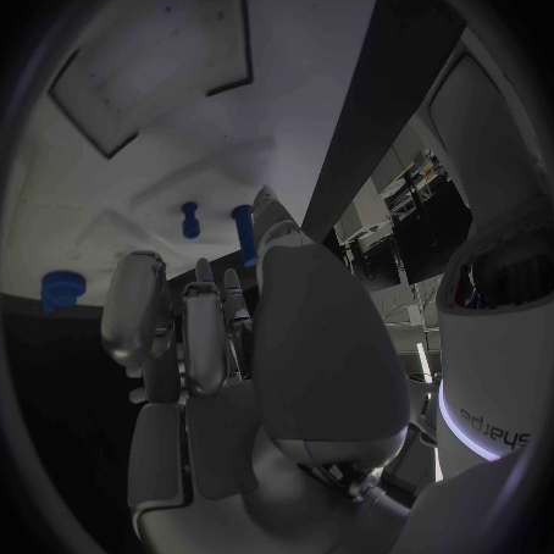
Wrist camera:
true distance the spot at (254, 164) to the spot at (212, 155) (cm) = 3
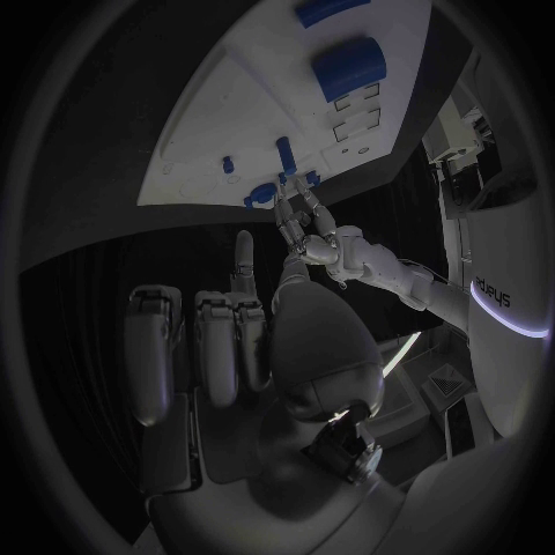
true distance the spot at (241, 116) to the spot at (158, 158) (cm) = 10
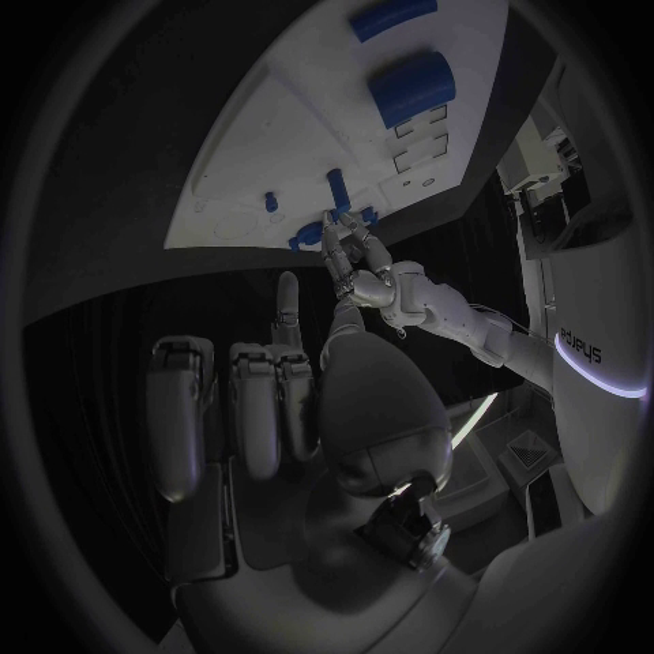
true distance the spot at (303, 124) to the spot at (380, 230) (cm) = 44
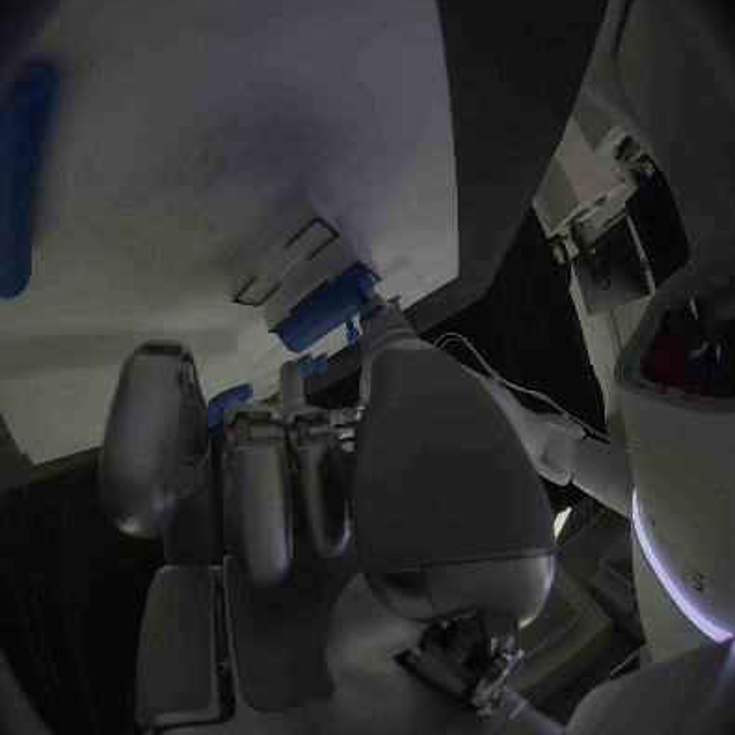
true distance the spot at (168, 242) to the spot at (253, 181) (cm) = 4
